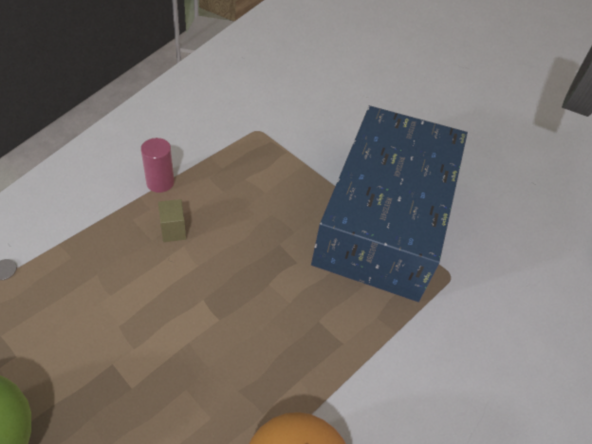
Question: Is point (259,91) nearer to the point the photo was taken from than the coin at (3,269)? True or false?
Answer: False.

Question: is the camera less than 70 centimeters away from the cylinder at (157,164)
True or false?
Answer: True.

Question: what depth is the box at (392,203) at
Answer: Depth: 50.2 centimeters.

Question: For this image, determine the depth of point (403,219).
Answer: Estimated at 49.1 centimeters.

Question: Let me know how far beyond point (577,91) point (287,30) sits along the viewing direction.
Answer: It's 26.5 centimeters deeper.

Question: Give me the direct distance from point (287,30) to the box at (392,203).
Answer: Somewhere around 40.1 centimeters.

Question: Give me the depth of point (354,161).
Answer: Point (354,161) sits about 53.3 centimeters away.

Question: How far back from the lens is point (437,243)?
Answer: Its depth is about 47.8 centimeters.

